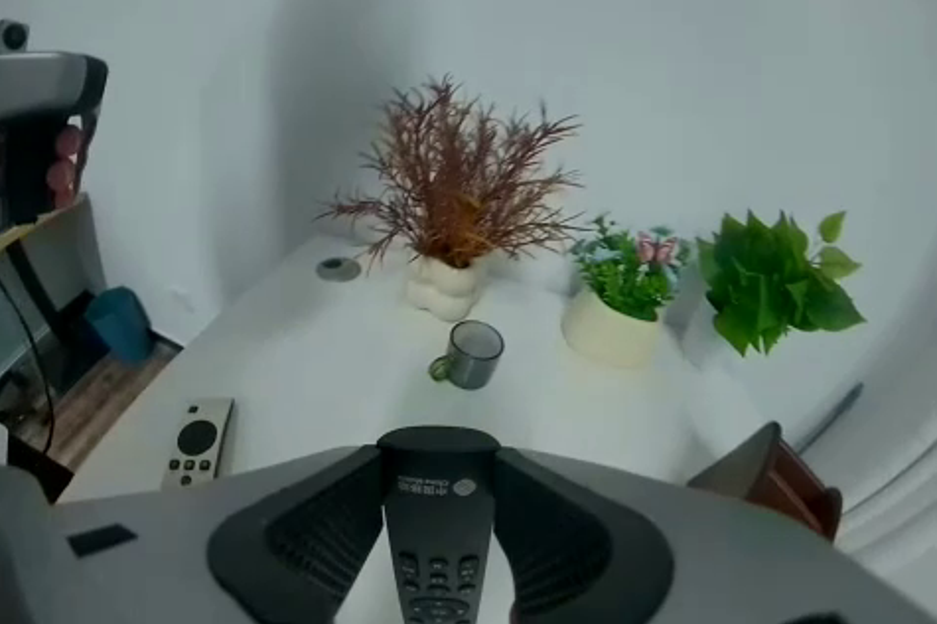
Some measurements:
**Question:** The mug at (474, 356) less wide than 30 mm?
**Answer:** No.

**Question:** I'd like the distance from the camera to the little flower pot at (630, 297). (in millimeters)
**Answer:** Approx. 332 mm.

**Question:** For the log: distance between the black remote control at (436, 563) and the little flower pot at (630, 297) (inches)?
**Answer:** Approx. 13.9 in.

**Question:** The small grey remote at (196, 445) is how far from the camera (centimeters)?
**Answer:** Approx. 19.0 cm.

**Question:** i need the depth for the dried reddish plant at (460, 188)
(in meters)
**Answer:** Approx. 0.292 m.

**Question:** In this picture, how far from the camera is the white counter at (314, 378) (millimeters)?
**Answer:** Approx. 290 mm.

